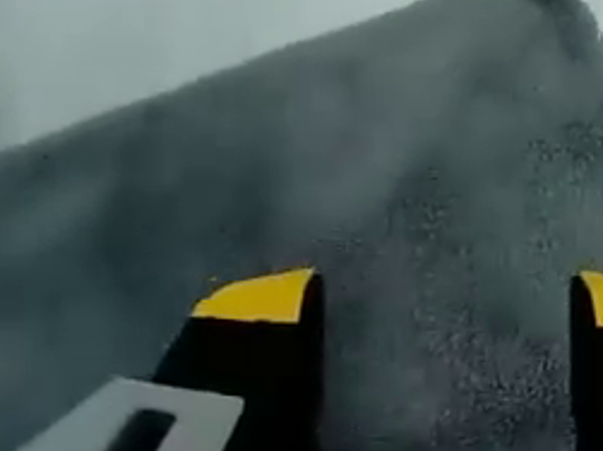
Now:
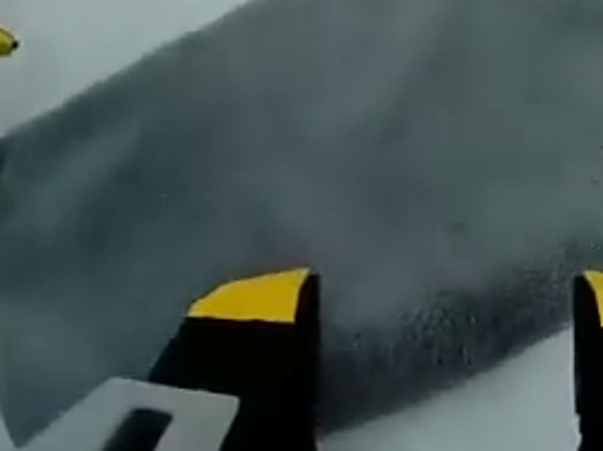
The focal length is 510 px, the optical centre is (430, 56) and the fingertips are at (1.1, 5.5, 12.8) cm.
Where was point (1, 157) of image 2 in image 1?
out of view
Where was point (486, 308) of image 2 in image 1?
[484, 411]
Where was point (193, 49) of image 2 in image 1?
[159, 115]
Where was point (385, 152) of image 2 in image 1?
[378, 248]
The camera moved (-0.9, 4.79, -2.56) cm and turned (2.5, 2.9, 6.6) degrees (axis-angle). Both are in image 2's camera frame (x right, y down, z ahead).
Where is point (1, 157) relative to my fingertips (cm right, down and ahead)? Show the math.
Match in image 1: out of view, so can't triangulate
Estimated depth ≈ 20.3 cm
Right of the camera ≈ -23.8 cm
Down from the camera ≈ 5.6 cm
Offset = (right, down, depth) - fingertips = (-23.8, 5.6, 20.3) - (1.1, 5.5, 12.8) = (-24.9, 0.1, 7.5) cm
Would closing now pinch that exact spot? no
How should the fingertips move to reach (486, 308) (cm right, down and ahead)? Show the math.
Match in image 1: (484, 411)
Lens distortion: too large to triangulate
Estimated depth ≈ 15.1 cm
Right of the camera ≈ 1.8 cm
Down from the camera ≈ 8.2 cm
Offset = (right, down, depth) - fingertips = (1.8, 8.2, 15.1) - (1.1, 5.5, 12.8) = (0.7, 2.7, 2.3) cm
Would closing now pinch that exact spot? no
